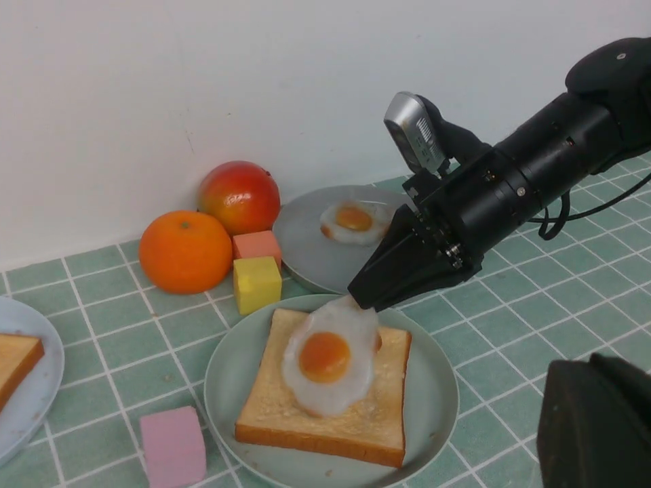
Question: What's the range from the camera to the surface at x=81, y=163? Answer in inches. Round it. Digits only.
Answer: 21

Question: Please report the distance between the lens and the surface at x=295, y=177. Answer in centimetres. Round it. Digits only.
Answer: 66

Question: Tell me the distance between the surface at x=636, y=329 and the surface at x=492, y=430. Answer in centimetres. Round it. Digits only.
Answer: 20

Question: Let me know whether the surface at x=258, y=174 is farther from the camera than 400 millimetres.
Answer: Yes.

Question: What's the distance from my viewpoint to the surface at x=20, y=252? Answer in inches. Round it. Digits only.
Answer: 22

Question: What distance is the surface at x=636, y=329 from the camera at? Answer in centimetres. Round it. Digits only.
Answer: 56

